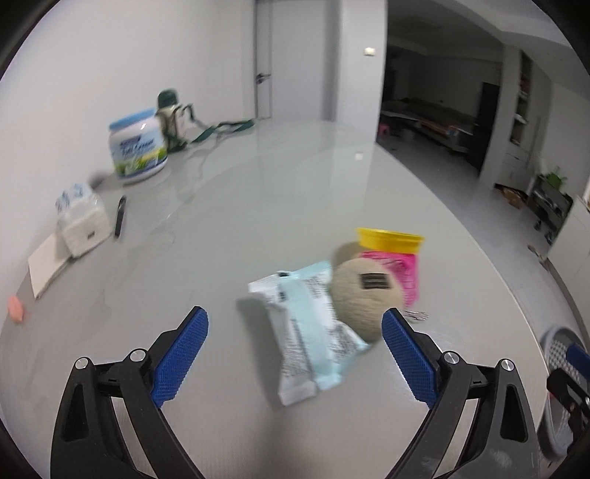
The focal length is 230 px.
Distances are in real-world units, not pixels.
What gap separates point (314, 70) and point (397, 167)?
203.3cm

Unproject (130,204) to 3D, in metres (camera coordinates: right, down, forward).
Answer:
(-0.324, -0.072, 0.358)

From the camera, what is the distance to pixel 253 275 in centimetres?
23.5

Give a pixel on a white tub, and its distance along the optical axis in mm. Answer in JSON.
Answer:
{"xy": [138, 147], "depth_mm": 385}

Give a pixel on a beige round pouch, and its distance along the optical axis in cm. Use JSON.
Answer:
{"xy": [366, 295], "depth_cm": 16.6}

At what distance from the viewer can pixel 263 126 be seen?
0.782 metres

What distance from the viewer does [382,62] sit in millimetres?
1515

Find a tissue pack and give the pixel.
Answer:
[83,217]

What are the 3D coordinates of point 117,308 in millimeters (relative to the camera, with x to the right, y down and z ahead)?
(-200, 75, 188)

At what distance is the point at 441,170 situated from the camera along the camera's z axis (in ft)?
8.655

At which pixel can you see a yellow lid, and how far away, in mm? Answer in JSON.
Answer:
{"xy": [390, 240], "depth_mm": 208}

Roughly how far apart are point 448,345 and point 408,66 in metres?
7.631

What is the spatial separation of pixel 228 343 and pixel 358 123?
228.9cm

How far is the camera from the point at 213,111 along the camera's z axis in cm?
152.7

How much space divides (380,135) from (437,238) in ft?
13.676

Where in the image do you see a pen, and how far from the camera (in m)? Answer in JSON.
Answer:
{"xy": [120, 216], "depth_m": 0.311}

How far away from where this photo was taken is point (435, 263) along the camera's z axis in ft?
0.817

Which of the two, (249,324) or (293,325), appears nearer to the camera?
(293,325)

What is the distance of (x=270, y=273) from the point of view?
23.8 centimetres

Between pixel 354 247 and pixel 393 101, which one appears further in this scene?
pixel 393 101

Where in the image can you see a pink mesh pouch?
[404,275]

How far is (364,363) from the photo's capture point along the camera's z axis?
6.32 inches

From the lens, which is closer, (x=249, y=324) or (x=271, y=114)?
(x=249, y=324)
